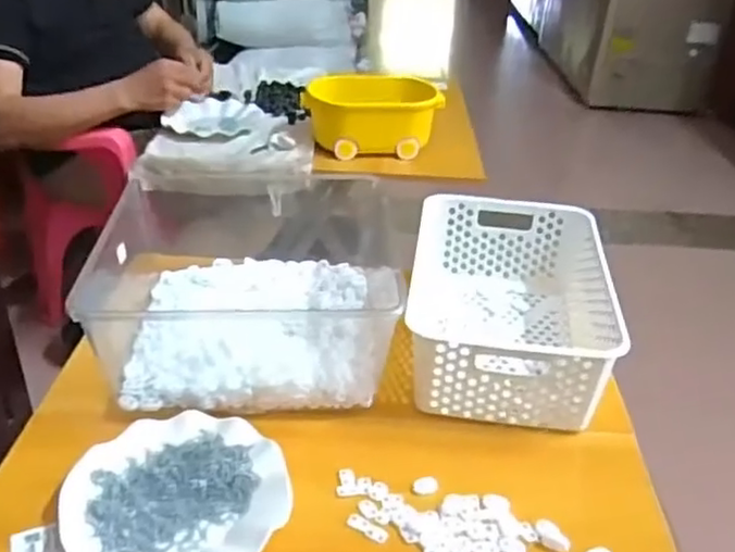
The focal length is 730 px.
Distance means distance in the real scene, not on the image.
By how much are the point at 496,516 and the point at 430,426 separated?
0.14 m

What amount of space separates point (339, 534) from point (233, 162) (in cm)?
77.1

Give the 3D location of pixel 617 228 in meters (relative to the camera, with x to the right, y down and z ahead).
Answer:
(0.799, -0.151, 2.321)

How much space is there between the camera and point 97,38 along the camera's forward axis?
1.45 meters

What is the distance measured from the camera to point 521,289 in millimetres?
925

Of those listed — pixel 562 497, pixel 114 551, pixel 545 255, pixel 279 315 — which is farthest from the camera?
pixel 545 255

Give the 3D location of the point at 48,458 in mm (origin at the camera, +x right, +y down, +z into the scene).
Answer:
(-297, 170, 675)

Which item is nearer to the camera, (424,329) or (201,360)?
(201,360)

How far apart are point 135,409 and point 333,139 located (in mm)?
701

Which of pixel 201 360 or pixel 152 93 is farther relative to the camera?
pixel 152 93

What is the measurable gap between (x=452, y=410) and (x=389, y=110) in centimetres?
68.9

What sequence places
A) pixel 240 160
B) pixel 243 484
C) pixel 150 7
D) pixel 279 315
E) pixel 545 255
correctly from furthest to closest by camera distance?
pixel 150 7 > pixel 240 160 > pixel 545 255 > pixel 279 315 > pixel 243 484

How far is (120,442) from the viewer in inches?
25.94

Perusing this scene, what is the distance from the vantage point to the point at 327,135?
4.202 feet

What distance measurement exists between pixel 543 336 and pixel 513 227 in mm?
148

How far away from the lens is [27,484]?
2.120 ft

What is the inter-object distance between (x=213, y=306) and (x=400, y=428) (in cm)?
27.5

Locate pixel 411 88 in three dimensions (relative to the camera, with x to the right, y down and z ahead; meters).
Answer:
(0.079, -0.335, 1.295)

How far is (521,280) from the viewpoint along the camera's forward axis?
936 millimetres

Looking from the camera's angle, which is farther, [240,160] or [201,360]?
[240,160]

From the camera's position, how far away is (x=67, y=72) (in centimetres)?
140.3

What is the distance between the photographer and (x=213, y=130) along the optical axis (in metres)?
1.34

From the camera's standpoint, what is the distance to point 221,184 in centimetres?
120.2
